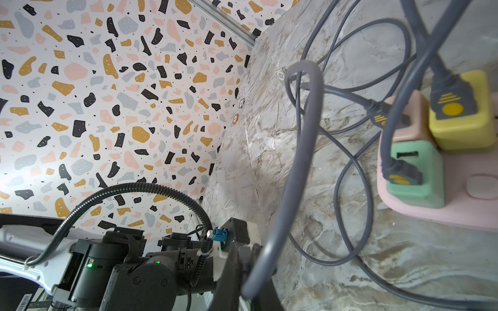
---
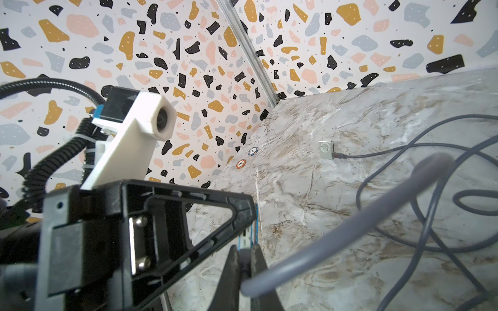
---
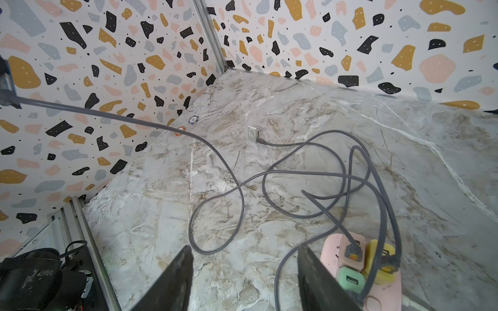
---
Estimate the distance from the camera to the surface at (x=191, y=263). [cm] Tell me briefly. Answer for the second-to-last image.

It's roughly 10.2 cm from the lens.

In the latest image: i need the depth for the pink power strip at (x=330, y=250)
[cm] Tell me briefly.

Approximately 27.0 cm.

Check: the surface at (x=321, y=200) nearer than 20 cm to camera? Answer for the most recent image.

Nope

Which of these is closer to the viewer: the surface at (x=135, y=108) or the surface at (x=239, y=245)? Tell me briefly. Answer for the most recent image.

The surface at (x=239, y=245) is closer.

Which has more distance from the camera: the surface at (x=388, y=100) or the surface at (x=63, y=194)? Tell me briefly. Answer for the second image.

The surface at (x=388, y=100) is the more distant one.

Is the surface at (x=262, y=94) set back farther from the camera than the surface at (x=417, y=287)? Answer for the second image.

Yep

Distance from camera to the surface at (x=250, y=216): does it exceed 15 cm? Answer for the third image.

Yep

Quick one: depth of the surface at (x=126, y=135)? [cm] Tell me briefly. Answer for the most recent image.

The camera is 62.8 cm from the surface at (x=126, y=135).

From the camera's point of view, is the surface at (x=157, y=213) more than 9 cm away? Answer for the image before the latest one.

Yep

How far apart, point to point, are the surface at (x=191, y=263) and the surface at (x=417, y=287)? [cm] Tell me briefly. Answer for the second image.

About 26.5 cm, straight-line.

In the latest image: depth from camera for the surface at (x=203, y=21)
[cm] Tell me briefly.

I'd estimate 67.3 cm.

